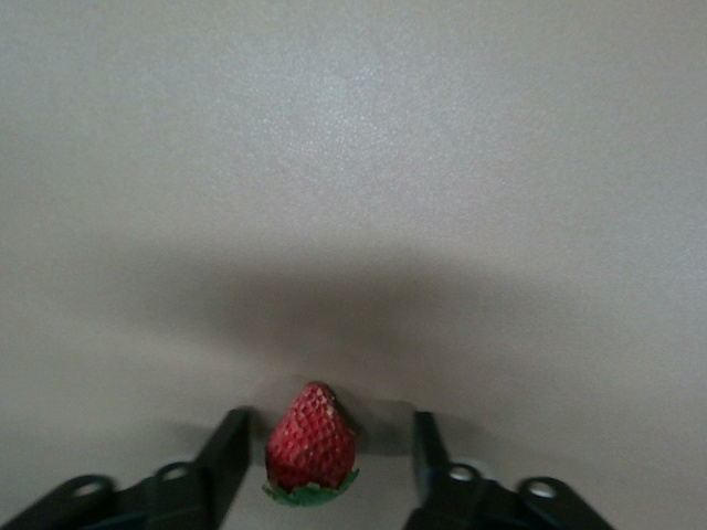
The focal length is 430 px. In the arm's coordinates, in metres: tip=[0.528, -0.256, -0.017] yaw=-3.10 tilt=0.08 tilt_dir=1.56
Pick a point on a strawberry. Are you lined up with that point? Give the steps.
Strawberry: at (310, 449)
Going straight down, the gripper lands at: (330, 431)
Gap right in the image ≈ -0.003 m
Gap up in the image ≈ 0.012 m (measured parallel to the ground, though from here the point appears below the landing spot)
Image right, in the arm's axes = (cos(yaw), sin(yaw)) = (cos(-3.10), sin(-3.10)) = (-0.999, -0.042)
Image up, in the arm's axes = (-sin(yaw), cos(yaw)) = (0.042, -0.999)
Move = gap right × image right + gap up × image up = -0.003 × (-0.999, -0.042) + 0.012 × (0.042, -0.999) = (0.004, -0.012) m
New position = tip + move = (0.528, -0.256) + (0.004, -0.012) = (0.532, -0.268) m
Distance to move = √(0.004² + (-0.012)²) = 0.013 m
Lined up (within 0.02 m)? 0.013 < 0.02, so yes
